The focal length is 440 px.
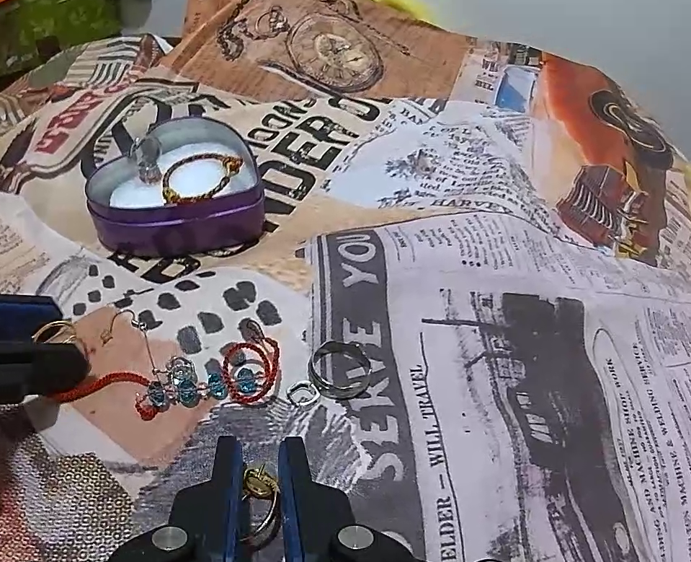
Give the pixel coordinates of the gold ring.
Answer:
(259, 501)

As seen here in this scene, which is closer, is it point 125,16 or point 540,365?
point 540,365

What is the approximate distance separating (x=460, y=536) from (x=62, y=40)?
67.27 inches

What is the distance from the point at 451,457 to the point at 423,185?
18.8 centimetres

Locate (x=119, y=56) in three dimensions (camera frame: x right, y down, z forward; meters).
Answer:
(-0.486, -0.546, 0.850)

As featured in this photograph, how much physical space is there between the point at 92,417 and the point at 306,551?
0.293 ft

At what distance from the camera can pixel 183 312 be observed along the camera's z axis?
0.514ft

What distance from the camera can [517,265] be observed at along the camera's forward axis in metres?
0.21

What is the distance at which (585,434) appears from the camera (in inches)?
6.43

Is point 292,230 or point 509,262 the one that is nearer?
point 509,262

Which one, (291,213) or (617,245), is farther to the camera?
(617,245)

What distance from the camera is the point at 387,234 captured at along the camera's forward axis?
0.21 meters

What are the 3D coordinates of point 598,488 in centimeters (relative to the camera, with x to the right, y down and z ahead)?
(10.8, 7.7, 14.6)

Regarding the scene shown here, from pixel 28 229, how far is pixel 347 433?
22.9 centimetres

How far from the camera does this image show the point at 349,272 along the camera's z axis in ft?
0.59

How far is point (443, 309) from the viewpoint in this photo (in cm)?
18.6

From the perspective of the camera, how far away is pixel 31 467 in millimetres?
100

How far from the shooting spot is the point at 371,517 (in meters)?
0.12
